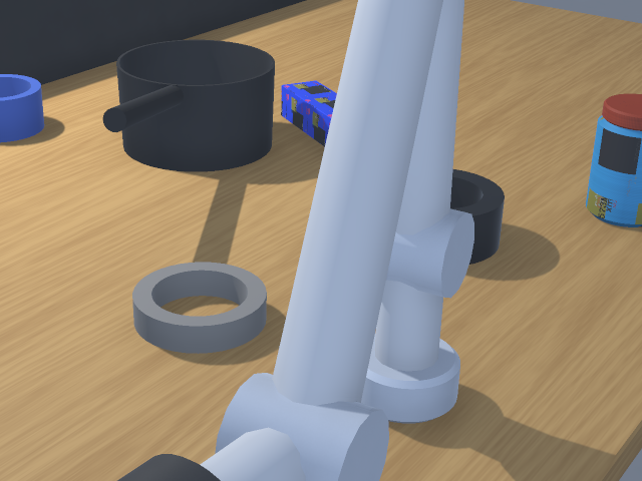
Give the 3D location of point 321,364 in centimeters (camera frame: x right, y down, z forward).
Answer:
(0.0, 5.8, 52.0)

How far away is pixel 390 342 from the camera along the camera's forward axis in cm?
75.7

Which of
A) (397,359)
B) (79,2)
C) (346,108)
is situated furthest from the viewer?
(79,2)

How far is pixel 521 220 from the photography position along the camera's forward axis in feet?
3.526

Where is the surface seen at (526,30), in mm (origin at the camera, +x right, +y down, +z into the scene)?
(317, -325, 1711)

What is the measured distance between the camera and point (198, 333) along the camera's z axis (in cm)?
83.2

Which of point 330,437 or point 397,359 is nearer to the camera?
point 330,437

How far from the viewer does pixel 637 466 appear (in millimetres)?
1867

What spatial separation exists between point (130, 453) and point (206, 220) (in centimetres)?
36.4

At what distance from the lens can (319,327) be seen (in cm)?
52.5

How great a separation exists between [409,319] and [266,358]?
0.142 meters

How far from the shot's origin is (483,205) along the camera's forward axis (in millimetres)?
986

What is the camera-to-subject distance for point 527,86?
1457 mm

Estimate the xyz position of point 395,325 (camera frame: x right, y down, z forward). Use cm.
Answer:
(5.1, 5.7, 74.9)

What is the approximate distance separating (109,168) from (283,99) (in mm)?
249

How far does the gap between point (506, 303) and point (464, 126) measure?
1.407ft

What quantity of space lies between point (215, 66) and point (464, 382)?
601 mm

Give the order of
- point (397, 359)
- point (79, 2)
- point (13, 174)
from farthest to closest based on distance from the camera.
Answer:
1. point (79, 2)
2. point (13, 174)
3. point (397, 359)

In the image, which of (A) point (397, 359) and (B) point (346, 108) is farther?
(A) point (397, 359)

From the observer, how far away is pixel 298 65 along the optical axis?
151.2 cm

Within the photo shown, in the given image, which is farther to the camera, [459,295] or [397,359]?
[459,295]

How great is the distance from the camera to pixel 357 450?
0.506 m

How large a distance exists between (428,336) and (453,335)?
12.6cm
